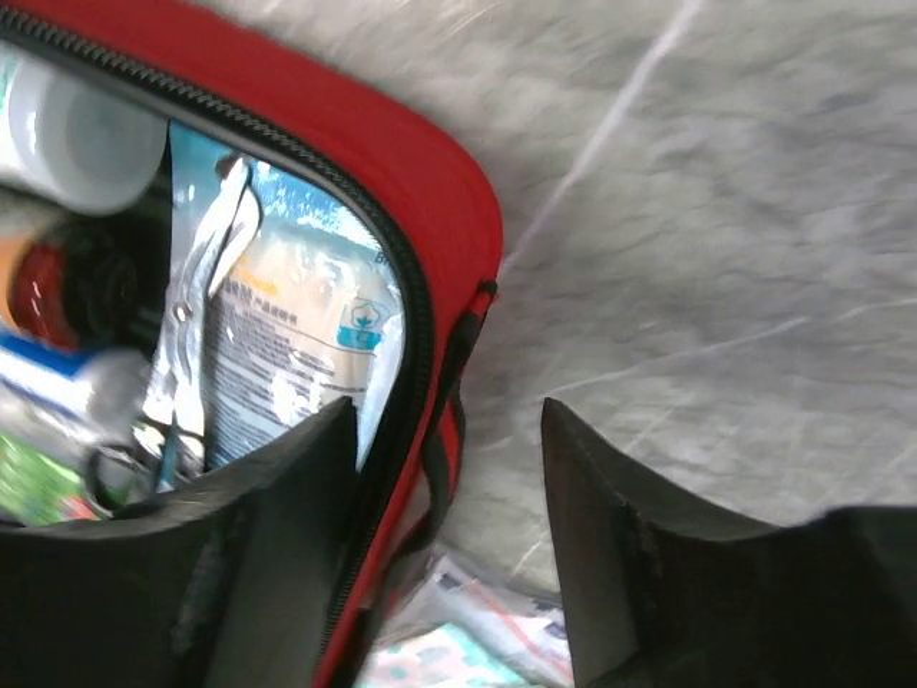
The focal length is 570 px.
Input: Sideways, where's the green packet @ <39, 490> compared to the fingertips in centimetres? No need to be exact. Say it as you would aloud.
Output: Seventeen centimetres left
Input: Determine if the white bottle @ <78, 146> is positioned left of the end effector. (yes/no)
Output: Yes
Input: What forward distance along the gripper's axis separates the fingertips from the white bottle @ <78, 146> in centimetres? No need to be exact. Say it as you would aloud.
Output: Five centimetres
